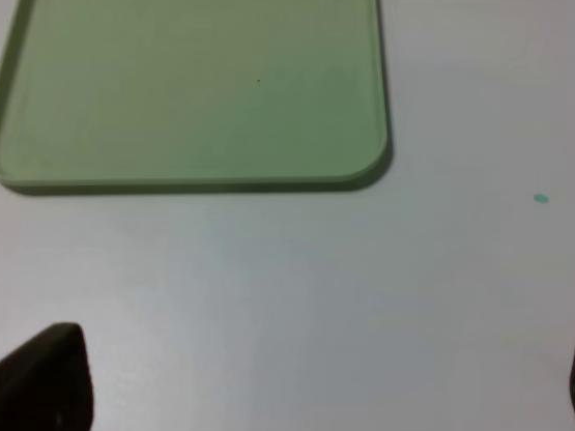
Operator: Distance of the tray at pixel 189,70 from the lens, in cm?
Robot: 44.9 cm
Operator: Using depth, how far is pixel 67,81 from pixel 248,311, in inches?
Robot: 8.5 in
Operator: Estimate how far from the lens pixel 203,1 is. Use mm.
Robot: 479 mm
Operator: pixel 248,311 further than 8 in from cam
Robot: yes
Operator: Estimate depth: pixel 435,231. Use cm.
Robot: 38.5 cm
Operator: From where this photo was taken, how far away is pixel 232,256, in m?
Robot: 0.382 m
